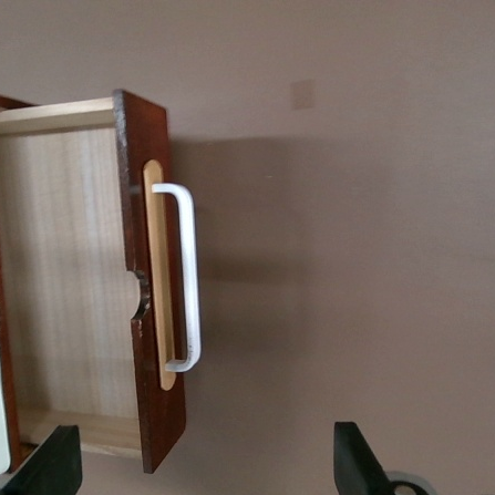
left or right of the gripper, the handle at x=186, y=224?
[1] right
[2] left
2
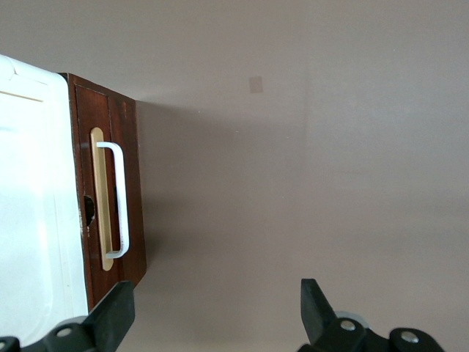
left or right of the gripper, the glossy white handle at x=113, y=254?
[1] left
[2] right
1
